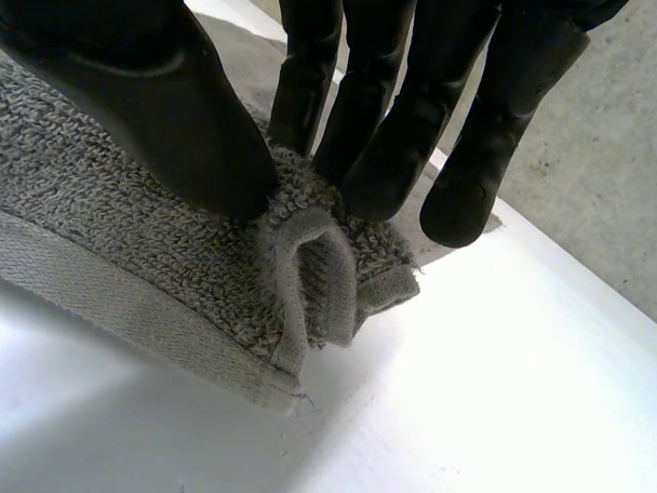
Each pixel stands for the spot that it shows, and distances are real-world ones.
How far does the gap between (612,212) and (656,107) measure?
0.14m

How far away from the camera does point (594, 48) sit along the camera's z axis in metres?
0.57

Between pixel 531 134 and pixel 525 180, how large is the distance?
2.61 inches

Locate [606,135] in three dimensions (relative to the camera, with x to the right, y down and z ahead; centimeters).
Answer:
(37.7, -15.0, 58.1)

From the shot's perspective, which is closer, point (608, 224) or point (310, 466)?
point (310, 466)

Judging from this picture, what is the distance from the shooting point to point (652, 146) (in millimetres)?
558

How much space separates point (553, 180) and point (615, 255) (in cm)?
13.4

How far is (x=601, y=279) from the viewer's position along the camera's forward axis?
2.016 feet

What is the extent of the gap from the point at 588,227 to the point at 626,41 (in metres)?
0.24

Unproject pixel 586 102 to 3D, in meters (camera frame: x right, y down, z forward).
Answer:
(0.353, -0.198, 0.587)

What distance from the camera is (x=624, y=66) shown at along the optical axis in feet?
1.83

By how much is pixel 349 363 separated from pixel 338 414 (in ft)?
0.09

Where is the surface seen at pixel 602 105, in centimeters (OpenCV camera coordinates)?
(36.9, -19.0, 57.8)

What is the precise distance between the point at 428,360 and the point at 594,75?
0.55 metres

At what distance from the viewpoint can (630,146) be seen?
570mm

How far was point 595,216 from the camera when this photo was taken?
0.60 m

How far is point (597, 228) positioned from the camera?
607 mm

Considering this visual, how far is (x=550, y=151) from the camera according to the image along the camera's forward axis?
2.036ft

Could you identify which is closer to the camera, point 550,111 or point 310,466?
point 310,466

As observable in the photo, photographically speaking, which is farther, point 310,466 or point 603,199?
point 603,199

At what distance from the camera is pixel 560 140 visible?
611mm
